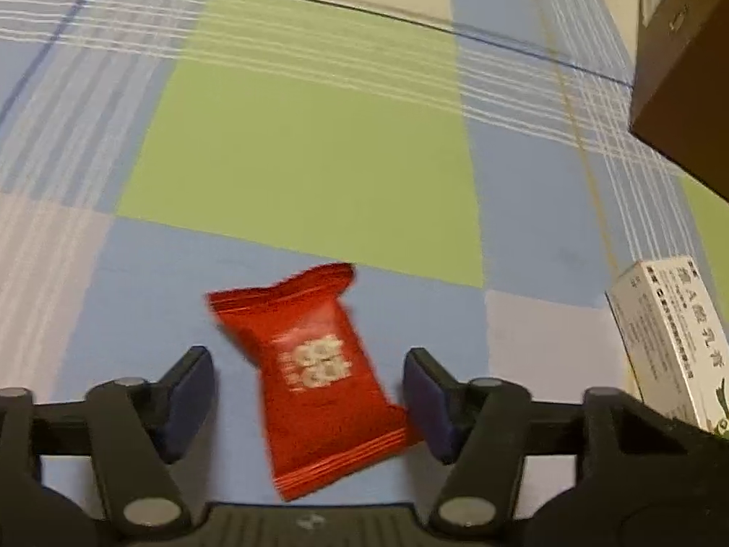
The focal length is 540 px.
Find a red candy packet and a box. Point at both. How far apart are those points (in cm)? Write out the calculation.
Red candy packet: pixel (331, 424), depth ≈ 14.7 cm
Box: pixel (677, 346), depth ≈ 17.6 cm
Difference in the image plane ≈ 14.0 cm
Depth difference = 17.6 - 14.7 = 2.9 cm
Total distance = √(difference in the image plane² + depth difference²) = √(14.0² + 2.9²) = 14.3 cm
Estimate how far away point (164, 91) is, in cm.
24.0
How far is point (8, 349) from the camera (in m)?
0.16
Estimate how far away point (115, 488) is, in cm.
6.5
